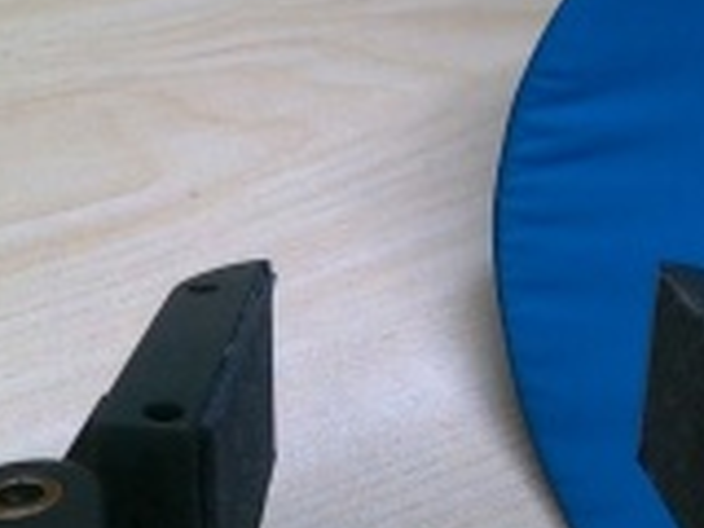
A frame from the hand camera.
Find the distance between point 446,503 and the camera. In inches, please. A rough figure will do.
6 in
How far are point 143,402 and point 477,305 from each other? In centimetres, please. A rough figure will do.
10 cm
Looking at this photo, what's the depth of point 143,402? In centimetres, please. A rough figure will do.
8 cm
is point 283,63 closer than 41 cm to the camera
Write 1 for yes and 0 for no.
1
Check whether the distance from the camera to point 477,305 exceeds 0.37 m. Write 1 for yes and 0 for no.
0
